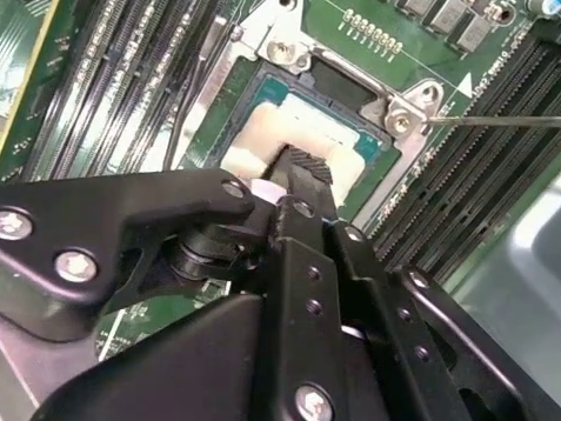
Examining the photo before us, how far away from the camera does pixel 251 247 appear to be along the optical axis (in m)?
0.115

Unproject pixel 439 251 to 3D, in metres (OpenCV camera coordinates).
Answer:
(0.063, 0.016, 0.187)

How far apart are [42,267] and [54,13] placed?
0.229 ft

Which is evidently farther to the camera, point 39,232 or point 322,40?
point 322,40

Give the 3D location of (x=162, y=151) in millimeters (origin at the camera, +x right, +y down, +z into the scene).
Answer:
(-40, -20, 157)

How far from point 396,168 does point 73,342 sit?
5.02 inches

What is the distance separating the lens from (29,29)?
137 millimetres

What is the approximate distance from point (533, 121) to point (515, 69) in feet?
0.069

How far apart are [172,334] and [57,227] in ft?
0.084

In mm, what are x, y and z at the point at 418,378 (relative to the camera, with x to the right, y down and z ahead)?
(24, 29, 81)

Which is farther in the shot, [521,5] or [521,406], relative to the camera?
[521,5]

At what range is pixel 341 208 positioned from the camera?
17.3cm

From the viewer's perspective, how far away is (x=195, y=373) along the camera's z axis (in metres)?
0.069

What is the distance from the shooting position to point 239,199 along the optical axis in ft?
0.375

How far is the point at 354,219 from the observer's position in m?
0.176

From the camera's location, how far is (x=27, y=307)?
6.5 centimetres

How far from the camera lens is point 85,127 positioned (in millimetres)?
150

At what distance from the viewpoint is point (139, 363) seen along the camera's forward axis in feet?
0.215

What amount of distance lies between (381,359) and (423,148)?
0.098m

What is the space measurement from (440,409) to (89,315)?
0.057 meters

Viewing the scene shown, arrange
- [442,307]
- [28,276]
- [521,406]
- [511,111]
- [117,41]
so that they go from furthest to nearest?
[511,111]
[117,41]
[442,307]
[521,406]
[28,276]

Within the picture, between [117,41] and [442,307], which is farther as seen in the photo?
[117,41]

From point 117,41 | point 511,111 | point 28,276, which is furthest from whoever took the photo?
point 511,111
